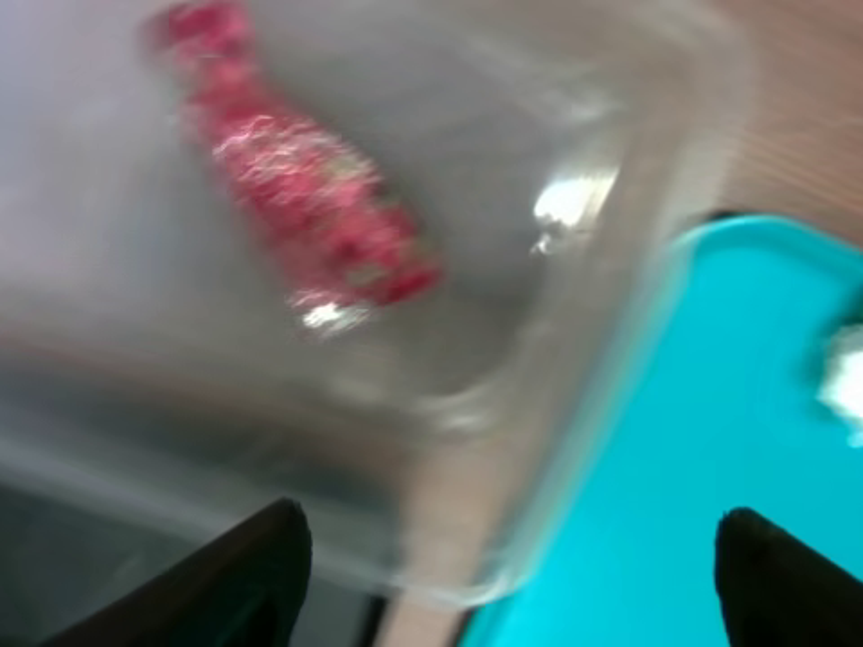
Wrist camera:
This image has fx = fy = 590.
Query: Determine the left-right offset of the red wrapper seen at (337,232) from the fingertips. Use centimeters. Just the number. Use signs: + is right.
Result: -7.0
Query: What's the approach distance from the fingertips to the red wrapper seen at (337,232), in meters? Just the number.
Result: 0.151
